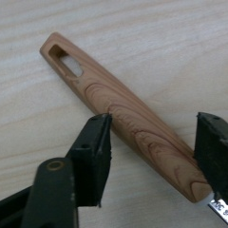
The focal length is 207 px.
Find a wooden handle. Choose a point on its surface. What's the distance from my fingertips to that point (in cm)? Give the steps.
Where the fingertips would meet: pixel (154, 127), depth ≈ 11.4 cm
Wooden handle: pixel (125, 116), depth ≈ 10.3 cm
Ahead = object depth − fingertip depth = 10.3 − 11.4 = -1.1 cm
Right of the fingertips ≈ -1.5 cm
Down from the fingertips ≈ -0.6 cm
Distance = √(ahead² + right² + down²) = √((-1.1)² + (-1.5)² + (-0.6)²) = 2.0 cm
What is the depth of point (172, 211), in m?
0.130
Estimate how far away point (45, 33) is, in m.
0.121
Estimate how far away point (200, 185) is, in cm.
9.5
